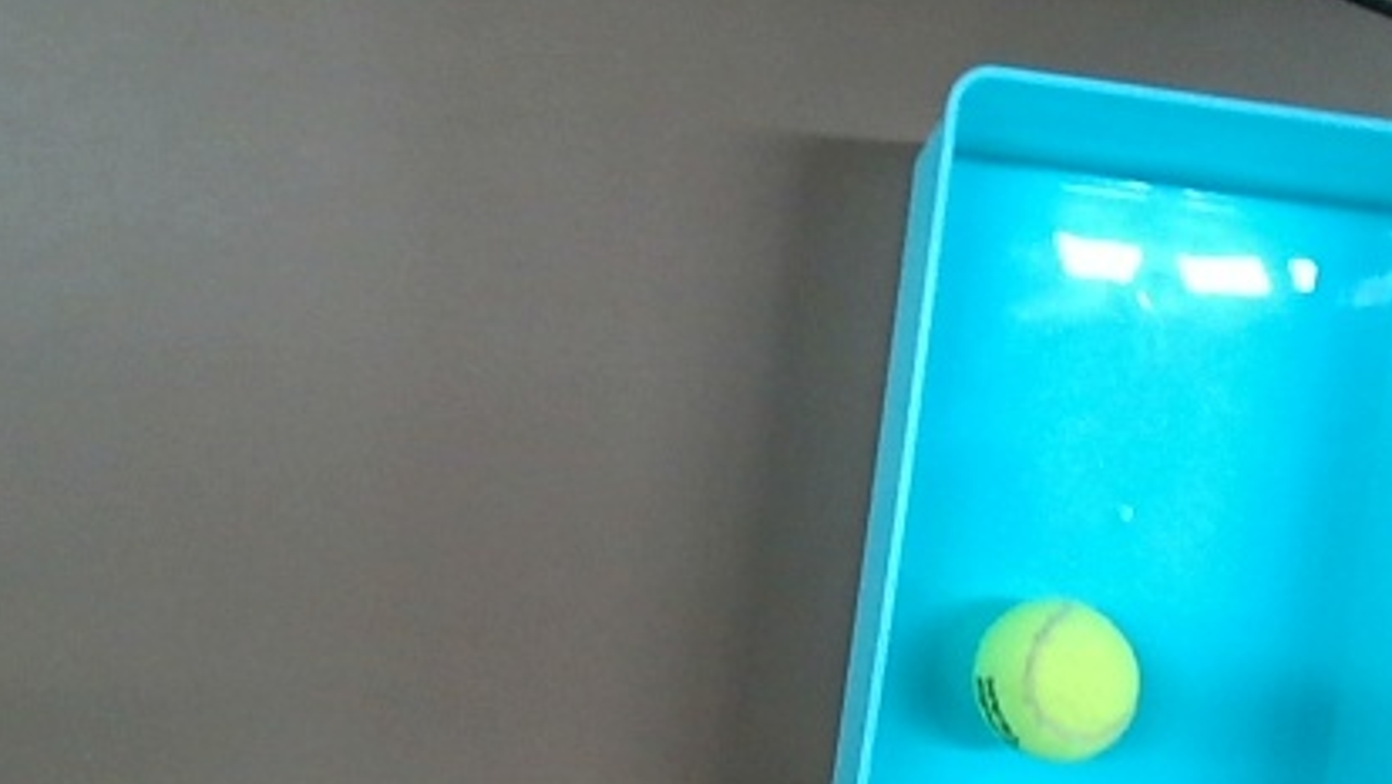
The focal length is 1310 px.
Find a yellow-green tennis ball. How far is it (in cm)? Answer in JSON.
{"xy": [1060, 678], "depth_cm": 50.9}
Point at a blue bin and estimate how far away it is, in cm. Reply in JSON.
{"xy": [1255, 116], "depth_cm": 46.4}
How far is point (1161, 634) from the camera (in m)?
0.57
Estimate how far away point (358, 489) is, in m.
0.56
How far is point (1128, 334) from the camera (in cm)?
56.6
